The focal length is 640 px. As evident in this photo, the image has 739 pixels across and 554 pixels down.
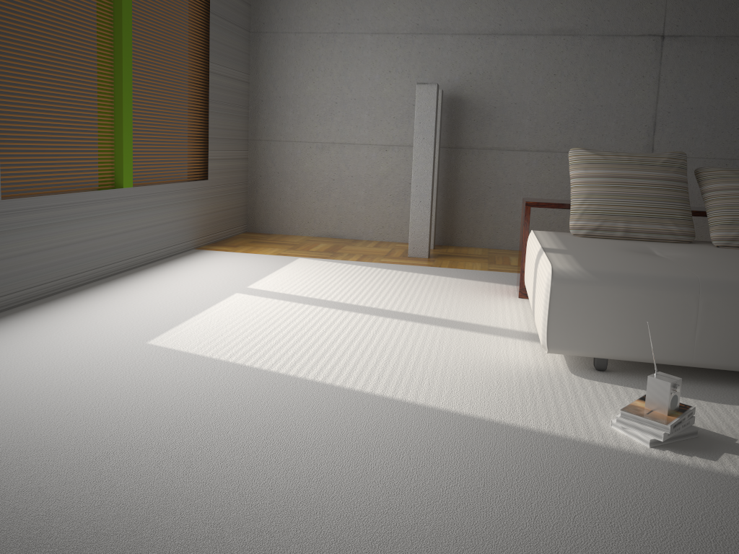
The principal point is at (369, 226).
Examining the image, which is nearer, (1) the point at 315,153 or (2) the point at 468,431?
(2) the point at 468,431

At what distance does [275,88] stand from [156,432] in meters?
5.53

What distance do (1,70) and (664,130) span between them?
234 inches

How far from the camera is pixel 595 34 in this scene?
6630 millimetres

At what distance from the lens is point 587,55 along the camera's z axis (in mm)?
6664

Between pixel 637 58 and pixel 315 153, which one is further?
pixel 315 153

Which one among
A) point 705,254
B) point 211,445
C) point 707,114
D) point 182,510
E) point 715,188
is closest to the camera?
point 182,510

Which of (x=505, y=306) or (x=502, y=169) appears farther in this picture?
(x=502, y=169)

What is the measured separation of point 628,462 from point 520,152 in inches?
197

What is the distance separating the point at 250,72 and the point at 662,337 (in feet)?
18.5

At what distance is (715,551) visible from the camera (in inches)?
68.6

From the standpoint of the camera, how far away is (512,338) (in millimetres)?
3667

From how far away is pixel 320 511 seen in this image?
6.08ft

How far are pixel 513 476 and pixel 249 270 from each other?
141 inches

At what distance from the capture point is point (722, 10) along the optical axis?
639cm

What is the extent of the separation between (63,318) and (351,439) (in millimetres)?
2209

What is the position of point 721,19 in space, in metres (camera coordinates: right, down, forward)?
(3.53, -2.07, 6.40)

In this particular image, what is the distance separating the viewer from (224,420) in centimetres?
244

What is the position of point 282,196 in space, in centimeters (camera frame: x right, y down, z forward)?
(-102, -34, 745)

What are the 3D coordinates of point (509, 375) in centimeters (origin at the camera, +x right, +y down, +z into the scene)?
(67, 72, 306)

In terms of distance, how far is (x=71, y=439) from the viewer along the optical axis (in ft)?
7.32

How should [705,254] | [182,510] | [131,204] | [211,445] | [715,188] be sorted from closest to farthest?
[182,510] < [211,445] < [705,254] < [715,188] < [131,204]

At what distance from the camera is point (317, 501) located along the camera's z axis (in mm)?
1906
